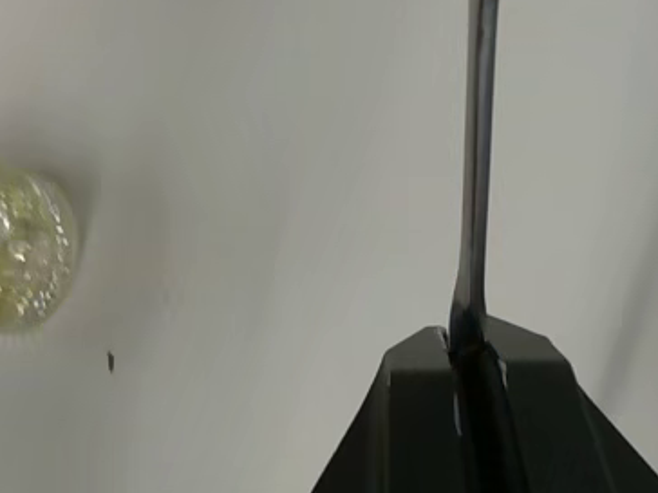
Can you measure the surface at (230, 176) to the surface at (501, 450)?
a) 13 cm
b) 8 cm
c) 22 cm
c

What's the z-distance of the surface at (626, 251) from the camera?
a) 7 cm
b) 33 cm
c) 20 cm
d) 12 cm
c

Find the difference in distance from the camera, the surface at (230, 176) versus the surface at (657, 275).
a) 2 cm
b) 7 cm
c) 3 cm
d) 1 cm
b

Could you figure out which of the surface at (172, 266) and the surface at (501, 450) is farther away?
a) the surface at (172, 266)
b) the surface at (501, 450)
a

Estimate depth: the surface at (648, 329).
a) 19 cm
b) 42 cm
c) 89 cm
a

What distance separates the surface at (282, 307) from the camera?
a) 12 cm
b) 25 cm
b

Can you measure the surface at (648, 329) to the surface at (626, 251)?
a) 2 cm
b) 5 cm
a

